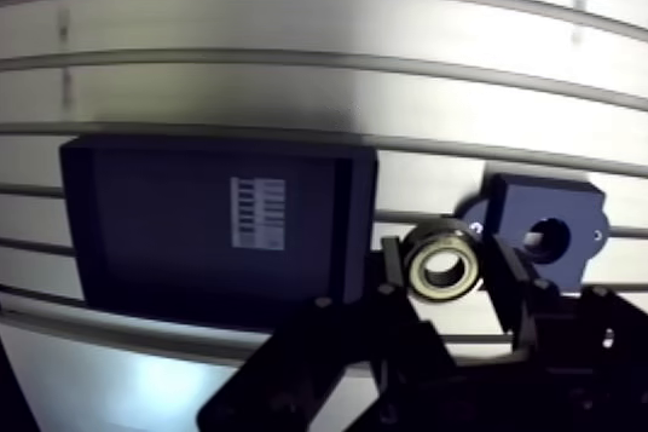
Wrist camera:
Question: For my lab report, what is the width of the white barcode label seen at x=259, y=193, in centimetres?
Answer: 3.5 cm

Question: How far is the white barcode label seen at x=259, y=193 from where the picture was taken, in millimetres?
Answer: 295 mm

